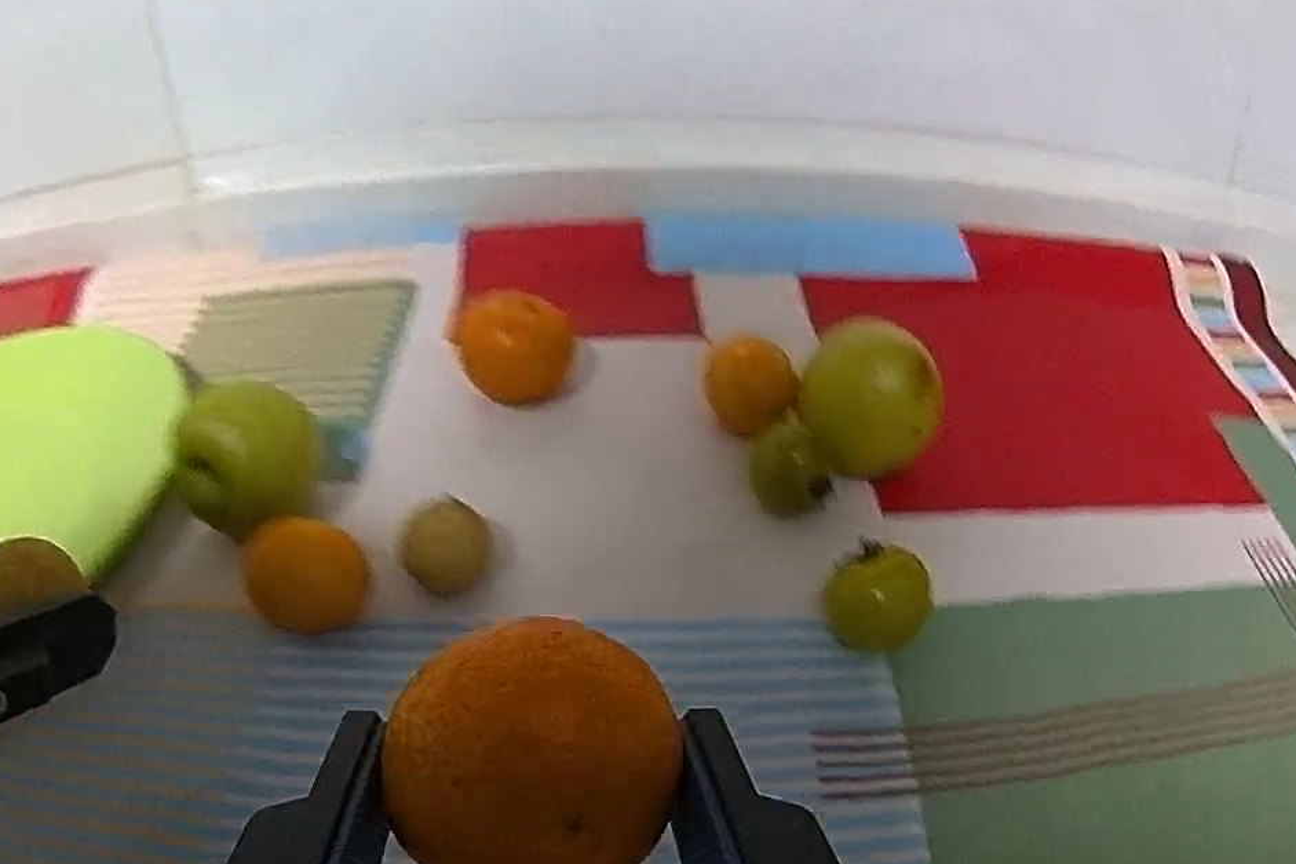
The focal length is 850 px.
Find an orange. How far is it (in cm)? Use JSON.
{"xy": [529, 751], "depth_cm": 9.7}
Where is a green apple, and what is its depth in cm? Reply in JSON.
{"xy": [245, 441], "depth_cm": 23.8}
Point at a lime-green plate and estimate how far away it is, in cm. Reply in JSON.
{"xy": [39, 434], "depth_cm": 31.0}
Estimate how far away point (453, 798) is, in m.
0.10
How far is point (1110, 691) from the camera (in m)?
0.19
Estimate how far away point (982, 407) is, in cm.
29.0
